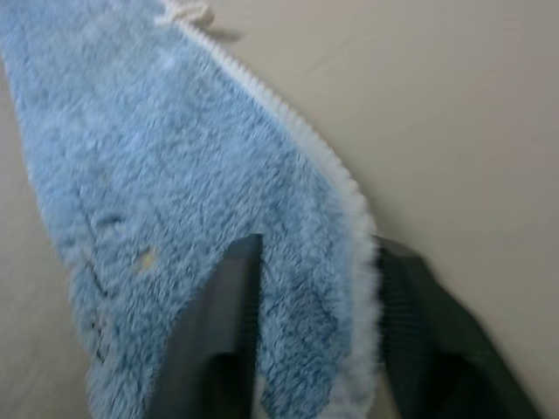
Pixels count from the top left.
1. I'd like the distance from the camera to point (62, 145). Report lengths in m. Roughly is fine.
It's roughly 0.13 m from the lens.
2. How much distance separates the camera from point (346, 278), in m? Roughly is fine.
0.09 m from the camera.
3. How long would a straight line from point (346, 278) to point (270, 229) be, in m? Roughly is fine.
Looks like 0.03 m.
4. What's the distance to point (322, 161) from the camera position, in m? Roughly is fine.
It's about 0.11 m away.
5. Compute the depth of point (131, 115) in camera coordinates. Report lengths in m. Roughly is fine.
Estimated at 0.13 m.
6. Tell me the distance from the viewpoint to point (270, 229). Report lengths in m. Roughly is fine.
It's 0.11 m away.
7. Find the real distance, not the image one, between point (62, 145) and point (322, 161). Report lengths in m. Roughly is fine.
My estimate is 0.10 m.
